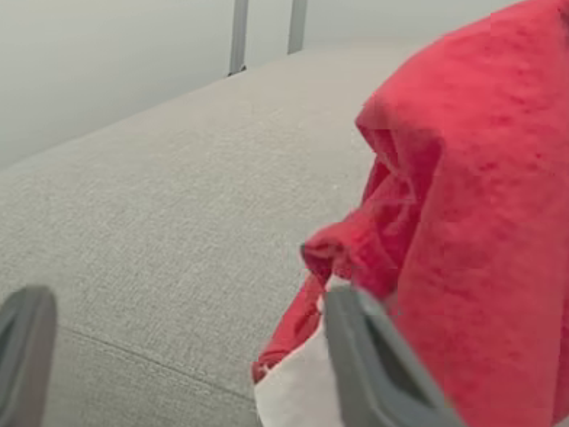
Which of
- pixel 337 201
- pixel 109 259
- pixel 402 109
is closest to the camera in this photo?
pixel 402 109

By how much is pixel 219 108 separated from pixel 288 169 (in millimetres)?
188

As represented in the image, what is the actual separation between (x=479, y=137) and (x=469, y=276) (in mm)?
38

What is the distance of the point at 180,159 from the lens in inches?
22.65

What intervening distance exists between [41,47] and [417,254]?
2.938 feet

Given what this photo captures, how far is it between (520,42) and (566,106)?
23 millimetres

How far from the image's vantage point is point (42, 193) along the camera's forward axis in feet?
1.674

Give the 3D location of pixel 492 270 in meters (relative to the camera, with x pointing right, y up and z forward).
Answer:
(0.054, -0.015, 0.190)

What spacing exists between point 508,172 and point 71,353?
27.7 cm

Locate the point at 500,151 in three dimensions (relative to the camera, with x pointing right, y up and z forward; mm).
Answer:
(58, 16, 198)

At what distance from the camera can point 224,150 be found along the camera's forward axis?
59.8 centimetres

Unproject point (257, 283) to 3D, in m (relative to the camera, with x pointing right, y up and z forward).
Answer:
(-0.015, -0.041, 0.413)

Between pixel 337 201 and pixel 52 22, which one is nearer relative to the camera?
pixel 337 201

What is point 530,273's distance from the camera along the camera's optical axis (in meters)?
0.191

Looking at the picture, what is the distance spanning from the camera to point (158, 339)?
383 mm

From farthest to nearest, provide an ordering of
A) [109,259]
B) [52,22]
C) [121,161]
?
[52,22] > [121,161] > [109,259]

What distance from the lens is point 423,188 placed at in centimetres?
20.8

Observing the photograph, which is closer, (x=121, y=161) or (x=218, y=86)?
(x=121, y=161)

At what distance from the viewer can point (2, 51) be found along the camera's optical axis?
904 mm

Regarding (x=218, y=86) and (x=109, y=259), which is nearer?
(x=109, y=259)

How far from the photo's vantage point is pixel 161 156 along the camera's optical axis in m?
0.582

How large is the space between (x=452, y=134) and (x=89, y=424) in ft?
0.888

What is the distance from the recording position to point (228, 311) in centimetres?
39.4
